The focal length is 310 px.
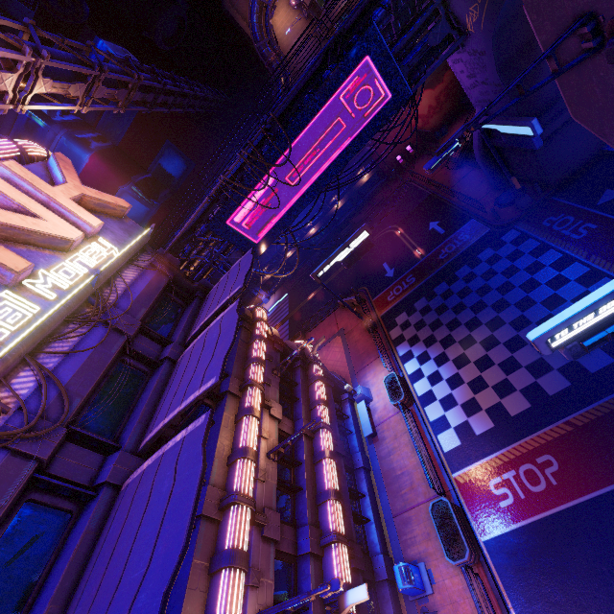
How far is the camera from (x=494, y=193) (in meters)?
24.2

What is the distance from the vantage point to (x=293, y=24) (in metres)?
39.6

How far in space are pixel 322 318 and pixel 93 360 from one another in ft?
79.6

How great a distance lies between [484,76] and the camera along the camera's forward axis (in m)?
18.2

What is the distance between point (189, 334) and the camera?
14.0 meters

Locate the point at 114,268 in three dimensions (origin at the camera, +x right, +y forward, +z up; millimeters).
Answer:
(-7670, 12242, 1549)

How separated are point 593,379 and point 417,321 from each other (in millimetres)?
10506

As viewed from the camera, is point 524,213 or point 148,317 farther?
point 524,213

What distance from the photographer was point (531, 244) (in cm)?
1906

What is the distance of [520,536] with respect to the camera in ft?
38.2

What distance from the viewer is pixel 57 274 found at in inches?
393

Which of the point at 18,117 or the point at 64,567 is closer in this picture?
the point at 64,567

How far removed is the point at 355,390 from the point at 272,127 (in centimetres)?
1709

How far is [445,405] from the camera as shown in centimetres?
1700

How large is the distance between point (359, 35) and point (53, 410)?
20.9 m

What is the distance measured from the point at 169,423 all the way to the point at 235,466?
3714mm

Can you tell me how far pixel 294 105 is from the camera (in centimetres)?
1678

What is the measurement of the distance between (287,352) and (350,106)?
1494cm

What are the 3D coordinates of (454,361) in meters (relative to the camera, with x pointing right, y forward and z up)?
(8.75, 18.23, -3.22)

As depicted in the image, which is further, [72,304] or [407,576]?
[407,576]

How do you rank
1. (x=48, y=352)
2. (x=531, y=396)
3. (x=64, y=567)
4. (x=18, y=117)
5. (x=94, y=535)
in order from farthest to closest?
(x=18, y=117), (x=531, y=396), (x=48, y=352), (x=94, y=535), (x=64, y=567)

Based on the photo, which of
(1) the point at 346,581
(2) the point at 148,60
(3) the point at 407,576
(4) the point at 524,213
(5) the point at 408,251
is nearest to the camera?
(1) the point at 346,581

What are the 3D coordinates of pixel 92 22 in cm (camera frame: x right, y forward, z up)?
(-3793, 5431, 5032)
